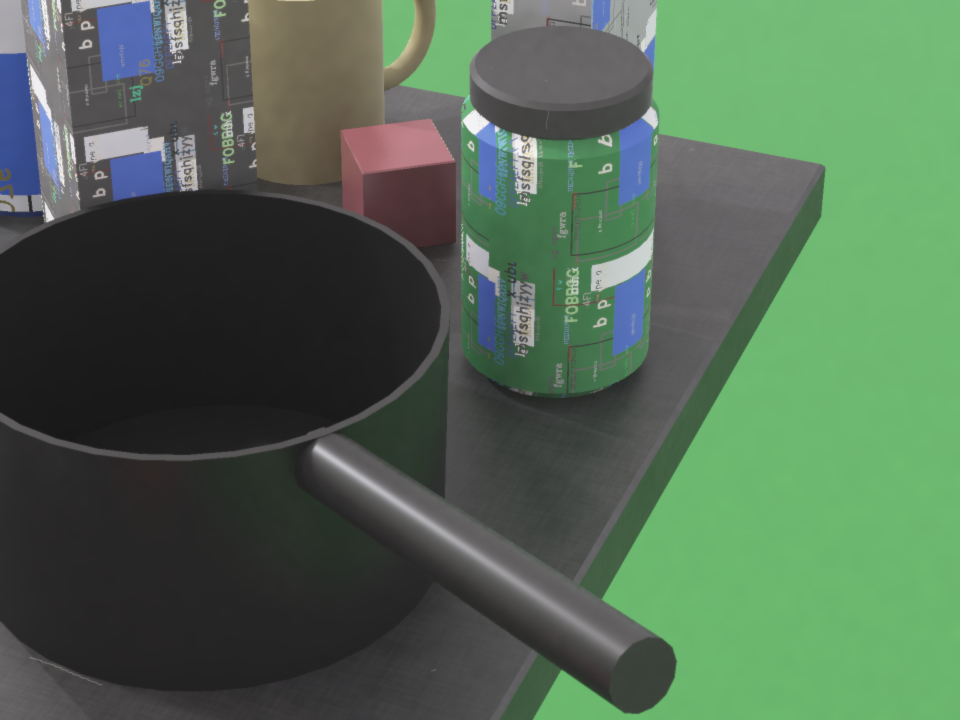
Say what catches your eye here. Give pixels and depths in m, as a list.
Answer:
- jar [558,210]: 0.911 m
- block [401,180]: 1.038 m

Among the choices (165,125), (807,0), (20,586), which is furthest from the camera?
(807,0)

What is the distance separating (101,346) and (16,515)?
0.433 ft

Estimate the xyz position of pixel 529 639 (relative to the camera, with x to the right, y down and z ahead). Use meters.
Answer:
(0.013, 0.076, 0.676)

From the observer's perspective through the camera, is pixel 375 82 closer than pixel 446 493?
No

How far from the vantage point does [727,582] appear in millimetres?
2157

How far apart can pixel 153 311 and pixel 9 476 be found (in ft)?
0.475

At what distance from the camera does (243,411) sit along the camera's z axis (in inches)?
37.33

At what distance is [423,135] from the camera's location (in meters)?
1.059

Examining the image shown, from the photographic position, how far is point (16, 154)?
1056 mm

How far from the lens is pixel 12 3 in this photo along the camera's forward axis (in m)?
1.018

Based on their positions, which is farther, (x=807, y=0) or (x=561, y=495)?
(x=807, y=0)

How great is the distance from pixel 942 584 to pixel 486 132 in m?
1.335

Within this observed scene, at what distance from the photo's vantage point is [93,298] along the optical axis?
0.910 metres

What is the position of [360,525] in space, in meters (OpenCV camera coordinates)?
(-0.036, 0.050, 0.749)

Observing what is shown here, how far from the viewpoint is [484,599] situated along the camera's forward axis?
69.2 centimetres

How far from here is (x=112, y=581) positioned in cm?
79.6

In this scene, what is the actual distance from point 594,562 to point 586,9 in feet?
0.714
